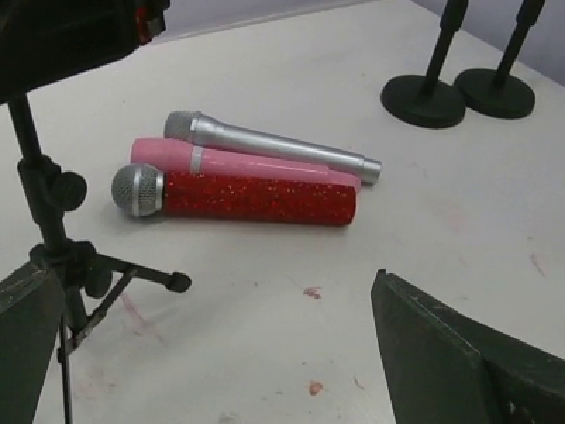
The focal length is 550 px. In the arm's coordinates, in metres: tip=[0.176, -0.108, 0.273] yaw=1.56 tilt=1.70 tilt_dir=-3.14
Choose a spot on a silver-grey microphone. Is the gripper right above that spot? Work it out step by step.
Silver-grey microphone: pixel (196, 127)
Spot straight below the gripper: below the picture
Offset right in the picture: about -0.025 m
Offset up in the picture: about 0.396 m
Picture right, in the arm's axes = (cos(yaw), sin(yaw)) = (cos(1.56), sin(1.56)) = (0.011, 1.000)
Picture up, in the arm's axes = (-sin(yaw), cos(yaw)) = (-1.000, 0.011)
Move = offset right * picture right + offset up * picture up = -0.025 * (0.011, 1.000) + 0.396 * (-1.000, 0.011) = (-0.396, -0.021) m
Goal = tip + move = (0.176, -0.108) + (-0.396, -0.021) = (-0.220, -0.129) m
Length of the move = sqrt((-0.396)^2 + (-0.021)^2) = 0.397 m
Lined up (within 0.02 m)? 0.397 >= 0.02, so no
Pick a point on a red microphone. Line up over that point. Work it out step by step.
Red microphone: pixel (145, 190)
Spot straight below the gripper: below the picture
Offset right in the picture: about -0.065 m
Offset up in the picture: about 0.292 m
Picture right, in the arm's axes = (cos(yaw), sin(yaw)) = (cos(1.56), sin(1.56)) = (0.011, 1.000)
Picture up, in the arm's axes = (-sin(yaw), cos(yaw)) = (-1.000, 0.011)
Move = offset right * picture right + offset up * picture up = -0.065 * (0.011, 1.000) + 0.292 * (-1.000, 0.011) = (-0.293, -0.062) m
Goal = tip + move = (0.176, -0.108) + (-0.293, -0.062) = (-0.117, -0.170) m
Length of the move = sqrt((-0.293)^2 + (-0.062)^2) = 0.299 m
Lined up to begin with (within 0.02 m)? 0.299 >= 0.02, so no
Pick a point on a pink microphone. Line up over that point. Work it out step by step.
Pink microphone: pixel (165, 154)
Spot straight below the gripper: below the picture
Offset right in the picture: about -0.054 m
Offset up in the picture: about 0.350 m
Picture right, in the arm's axes = (cos(yaw), sin(yaw)) = (cos(1.56), sin(1.56)) = (0.011, 1.000)
Picture up, in the arm's axes = (-sin(yaw), cos(yaw)) = (-1.000, 0.011)
Move = offset right * picture right + offset up * picture up = -0.054 * (0.011, 1.000) + 0.350 * (-1.000, 0.011) = (-0.351, -0.050) m
Goal = tip + move = (0.176, -0.108) + (-0.351, -0.050) = (-0.175, -0.158) m
Length of the move = sqrt((-0.351)^2 + (-0.050)^2) = 0.355 m
Lined up to begin with (within 0.02 m)? 0.355 >= 0.02, so no
